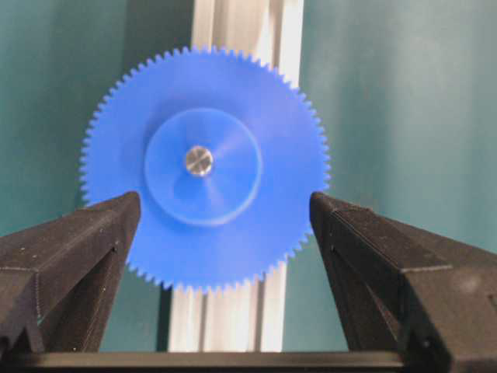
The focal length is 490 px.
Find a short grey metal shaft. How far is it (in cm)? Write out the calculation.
Location: (199, 162)
Edges: (197, 175), (201, 146)
Span in the image = sqrt((201 - 197)**2 + (175 - 146)**2) = 29 px
Physical span ~ 1.2 cm
Depth = focal length * physical span / span in the image = 490 * 1.2 / 29 = 20.3 cm
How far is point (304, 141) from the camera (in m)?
0.225
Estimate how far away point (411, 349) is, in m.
0.089
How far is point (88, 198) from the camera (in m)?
0.225
